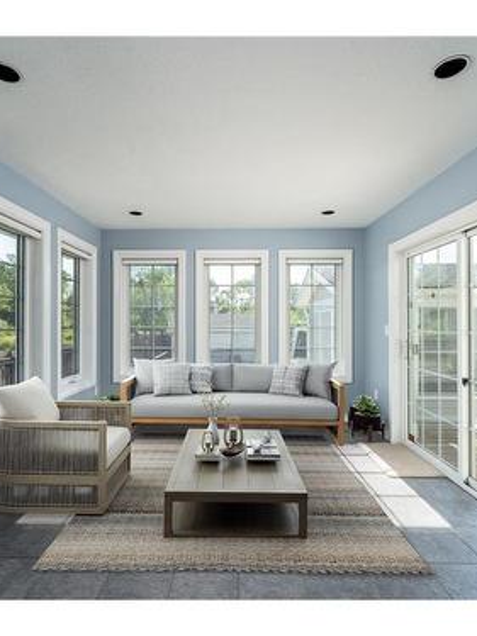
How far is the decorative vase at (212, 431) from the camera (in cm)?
306.1
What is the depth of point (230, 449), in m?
2.895
